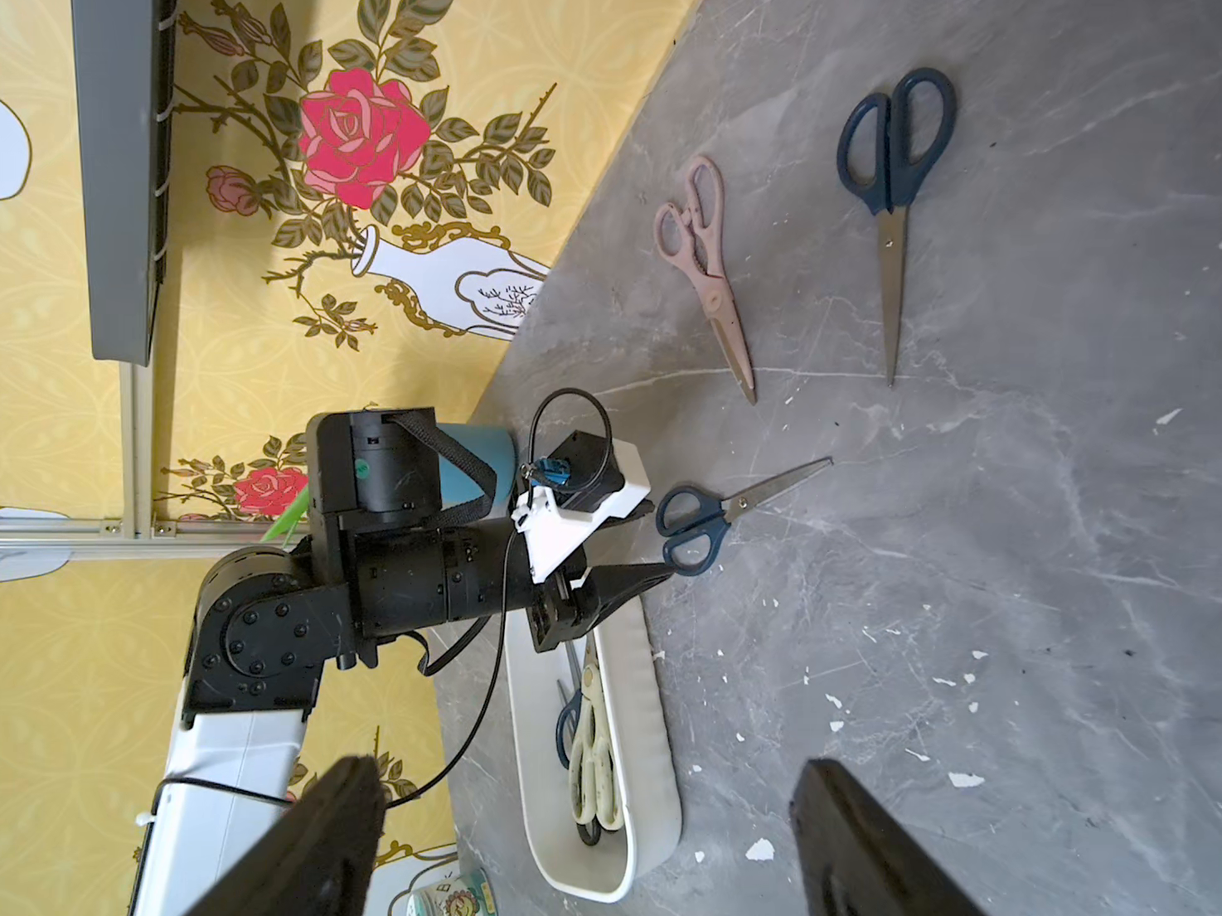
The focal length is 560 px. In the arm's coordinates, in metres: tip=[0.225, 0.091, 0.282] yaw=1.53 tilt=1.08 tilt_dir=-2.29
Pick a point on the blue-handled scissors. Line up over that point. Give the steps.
Blue-handled scissors: pixel (887, 191)
Where the gripper would land: (1093, 641)
Offset right in the picture ≈ -0.073 m
Offset up in the picture ≈ 0.238 m
Picture right, in the arm's axes = (cos(yaw), sin(yaw)) = (cos(1.53), sin(1.53)) = (0.041, 0.999)
Picture up, in the arm's axes = (-sin(yaw), cos(yaw)) = (-0.999, 0.041)
Move = offset right × picture right + offset up × picture up = -0.073 × (0.041, 0.999) + 0.238 × (-0.999, 0.041) = (-0.241, -0.063) m
New position = tip + move = (0.225, 0.091) + (-0.241, -0.063) = (-0.016, 0.028) m
Length of the move = √((-0.241)² + (-0.063)²) = 0.249 m
Lined up to begin with (within 0.02 m)? 0.249 ≥ 0.02, so no
